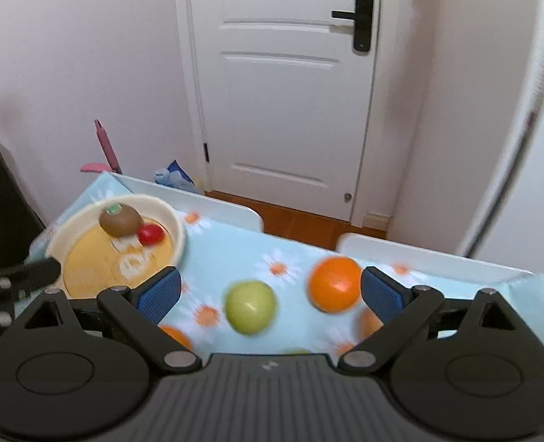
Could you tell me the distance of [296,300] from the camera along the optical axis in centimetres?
33.3

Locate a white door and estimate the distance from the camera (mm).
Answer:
[285, 89], 1148 mm

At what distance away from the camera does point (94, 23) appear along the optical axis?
0.70 m

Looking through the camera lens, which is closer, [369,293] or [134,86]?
[369,293]

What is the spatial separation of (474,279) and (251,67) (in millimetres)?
1121

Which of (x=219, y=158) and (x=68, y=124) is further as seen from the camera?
(x=219, y=158)

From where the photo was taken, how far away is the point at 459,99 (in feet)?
1.60

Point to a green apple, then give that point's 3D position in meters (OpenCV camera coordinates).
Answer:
(250, 307), at (-0.020, 0.081, 0.280)

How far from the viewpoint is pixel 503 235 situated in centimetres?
34.9

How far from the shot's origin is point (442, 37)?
0.65 meters

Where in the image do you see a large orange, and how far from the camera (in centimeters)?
(335, 284), 29.9 centimeters

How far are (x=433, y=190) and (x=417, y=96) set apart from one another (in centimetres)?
53.2

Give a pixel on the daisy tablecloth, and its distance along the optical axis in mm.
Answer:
(232, 245), 392 mm

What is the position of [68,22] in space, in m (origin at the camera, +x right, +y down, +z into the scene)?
(-0.604, -0.571, 0.606)

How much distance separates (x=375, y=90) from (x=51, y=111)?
110.3cm

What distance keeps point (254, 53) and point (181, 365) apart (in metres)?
1.24

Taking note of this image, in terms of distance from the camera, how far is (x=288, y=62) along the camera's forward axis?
106.7cm

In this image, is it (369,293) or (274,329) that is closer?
(369,293)

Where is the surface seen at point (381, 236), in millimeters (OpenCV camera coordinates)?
(535, 82, 1433)

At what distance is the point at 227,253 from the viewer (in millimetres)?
383

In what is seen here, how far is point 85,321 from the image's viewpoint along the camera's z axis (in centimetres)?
7.8
